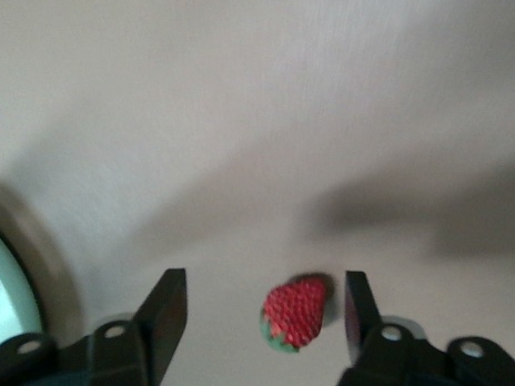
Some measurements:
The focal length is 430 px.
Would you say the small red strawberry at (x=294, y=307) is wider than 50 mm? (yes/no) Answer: no
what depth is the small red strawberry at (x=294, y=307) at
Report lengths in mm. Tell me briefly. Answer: Roughly 206 mm.
